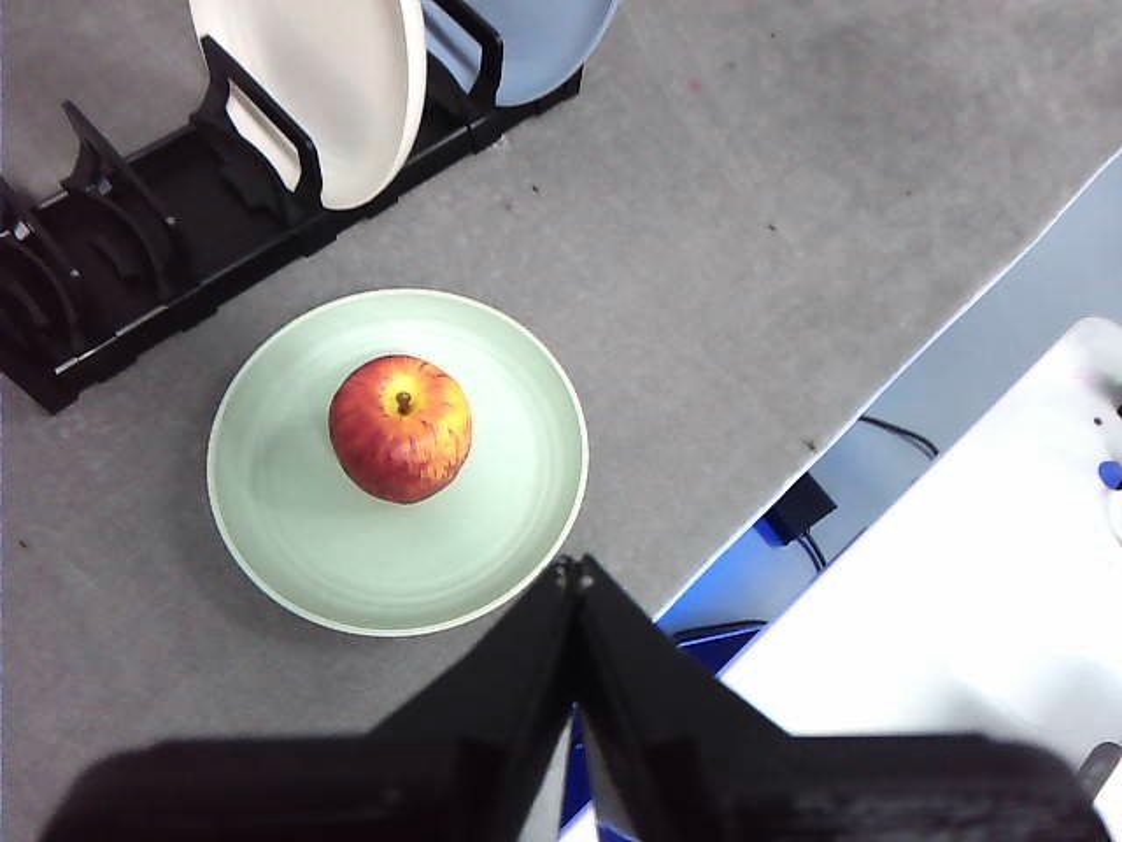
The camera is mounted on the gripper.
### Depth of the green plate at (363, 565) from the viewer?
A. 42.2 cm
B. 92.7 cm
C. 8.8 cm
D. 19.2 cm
A

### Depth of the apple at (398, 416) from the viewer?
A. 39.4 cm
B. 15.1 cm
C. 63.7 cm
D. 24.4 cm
A

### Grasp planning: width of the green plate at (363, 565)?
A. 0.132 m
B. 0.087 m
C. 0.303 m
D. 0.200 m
D

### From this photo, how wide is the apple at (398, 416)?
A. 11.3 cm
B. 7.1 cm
B

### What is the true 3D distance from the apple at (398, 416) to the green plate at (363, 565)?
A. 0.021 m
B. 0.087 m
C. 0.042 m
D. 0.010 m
B

